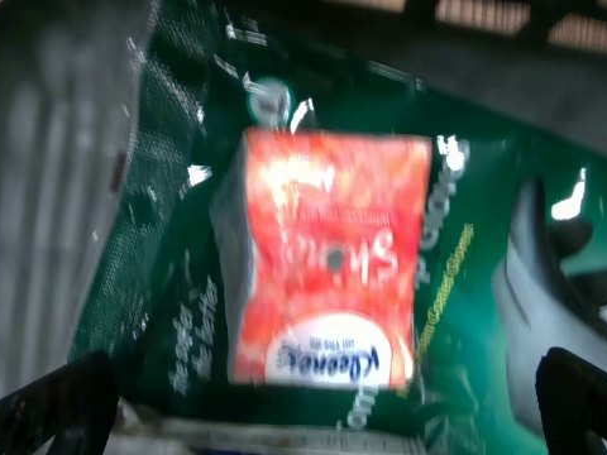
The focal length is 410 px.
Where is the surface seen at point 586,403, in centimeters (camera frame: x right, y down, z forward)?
(5.3, 3.3, 7.3)

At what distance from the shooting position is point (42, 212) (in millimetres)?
189

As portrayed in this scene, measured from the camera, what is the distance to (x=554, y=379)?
0.274ft

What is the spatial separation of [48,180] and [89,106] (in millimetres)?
37

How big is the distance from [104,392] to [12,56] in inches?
6.57

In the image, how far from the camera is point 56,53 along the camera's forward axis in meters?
0.184

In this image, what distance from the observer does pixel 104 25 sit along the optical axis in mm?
182

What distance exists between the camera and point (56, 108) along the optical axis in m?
0.186

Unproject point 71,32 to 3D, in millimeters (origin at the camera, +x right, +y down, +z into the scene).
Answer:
(-100, -84, 182)

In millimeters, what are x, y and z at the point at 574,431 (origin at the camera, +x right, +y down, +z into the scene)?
(53, 40, 76)

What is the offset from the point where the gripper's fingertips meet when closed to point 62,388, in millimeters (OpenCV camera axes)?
(-50, -4, -17)

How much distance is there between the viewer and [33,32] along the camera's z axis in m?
0.183

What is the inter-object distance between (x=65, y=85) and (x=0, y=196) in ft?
0.188

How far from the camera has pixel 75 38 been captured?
18.3 cm

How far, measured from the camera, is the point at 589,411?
0.235 feet

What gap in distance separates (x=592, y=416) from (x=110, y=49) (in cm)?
20.8

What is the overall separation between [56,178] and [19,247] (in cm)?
3.5

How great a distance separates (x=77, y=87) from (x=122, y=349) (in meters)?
0.117

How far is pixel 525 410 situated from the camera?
0.591ft
